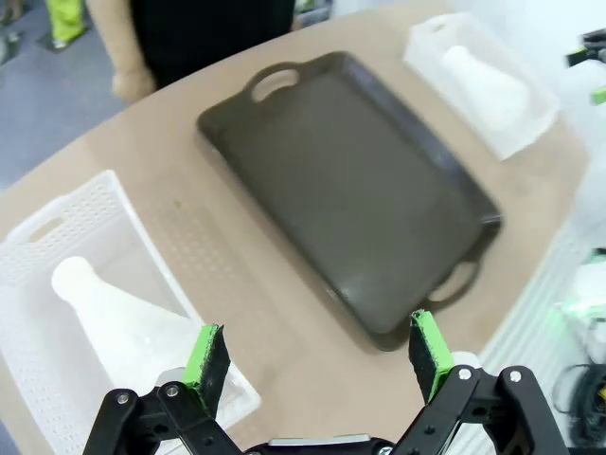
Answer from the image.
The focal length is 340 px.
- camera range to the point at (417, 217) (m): 0.46
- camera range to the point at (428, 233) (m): 0.46
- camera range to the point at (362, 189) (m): 0.46
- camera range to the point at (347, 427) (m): 0.35
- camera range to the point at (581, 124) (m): 1.07
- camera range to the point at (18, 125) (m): 1.26
